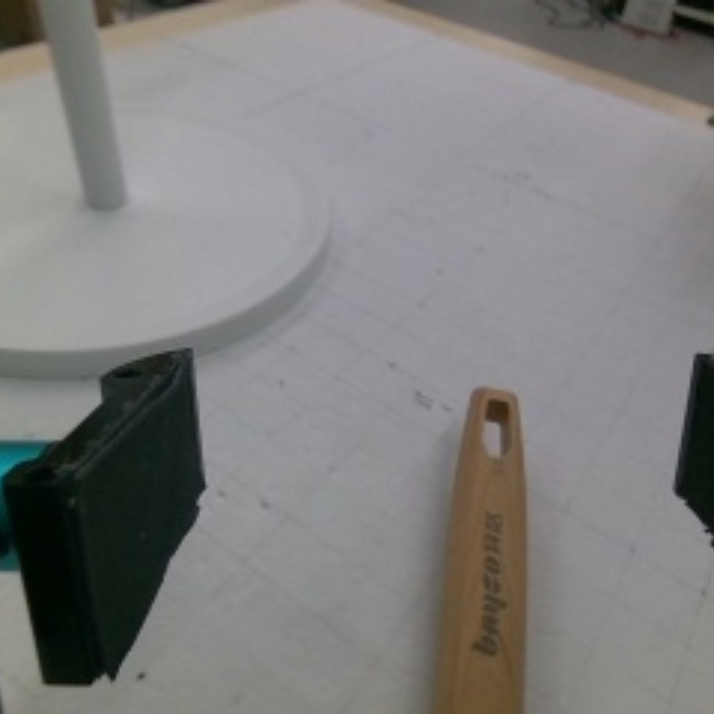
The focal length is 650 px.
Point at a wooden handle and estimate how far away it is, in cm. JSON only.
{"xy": [480, 676], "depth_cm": 15.3}
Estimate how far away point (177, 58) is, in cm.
45.5
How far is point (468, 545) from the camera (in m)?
0.175
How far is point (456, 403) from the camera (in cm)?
24.4
